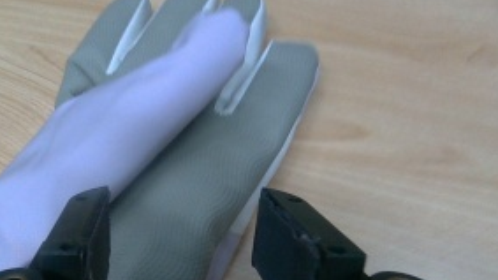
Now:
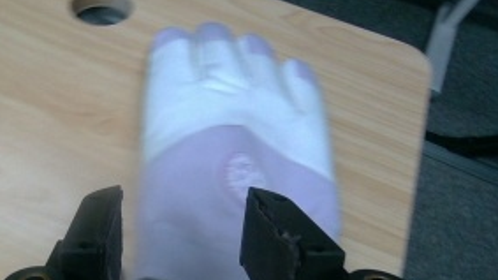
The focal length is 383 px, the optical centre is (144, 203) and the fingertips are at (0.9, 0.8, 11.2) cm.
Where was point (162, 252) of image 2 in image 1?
out of view
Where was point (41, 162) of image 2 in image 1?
[418, 114]
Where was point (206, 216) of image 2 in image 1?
out of view
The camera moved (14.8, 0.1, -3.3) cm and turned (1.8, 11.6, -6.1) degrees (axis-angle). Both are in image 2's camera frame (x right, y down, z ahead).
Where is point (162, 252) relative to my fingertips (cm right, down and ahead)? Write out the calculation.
Same point in image 1: out of view, so can't triangulate
Depth by eye: about 15.7 cm
Right of the camera = (x - centre x) * depth / focal length = (162 - 144) * 15.7 / 383 = 0.7 cm
Down from the camera = (y - centre y) * depth / focal length = (252 - 203) * 15.7 / 383 = 2.0 cm
From the fingertips = (right, down, depth) - fingertips = (0.7, 2.0, 15.7) - (0.9, 0.8, 11.2) = (-0.2, 1.2, 4.5) cm
If I closed now, would that point be between the fingertips? no
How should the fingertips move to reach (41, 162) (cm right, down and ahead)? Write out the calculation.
Same point in image 1: (418, 114)
Lens distortion: small
Corrected for the turn = (418, 114) rotated by (-1.8, -11.6, 6.1) degrees = (319, 158)
Disparity in x = 319 - 41 = 278 px
Pixels from centre = 319 - 144 = 175 px
Depth = (focal length * move right - pixels from centre * move ahead) / disparity = (383 * 14.8 - 175 * (-3.3)) / 278 = (5668.4 - (-577.5)) / 278 = 6245.9 / 278 = 22.5 cm
Right of the camera = (x - centre x) * depth / focal length = (41 - 144) * 22.5 / 383 = -6.1 cm
Down from the camera = (y - centre y) * depth / focal length = (162 - 203) * 22.5 / 383 = -2.4 cm
From the fingertips = (right, down, depth) - fingertips = (-6.1, -2.4, 22.5) - (0.9, 0.8, 11.2) = (-7.0, -3.2, 11.3) cm
If I closed now, would that point be between the fingertips? no
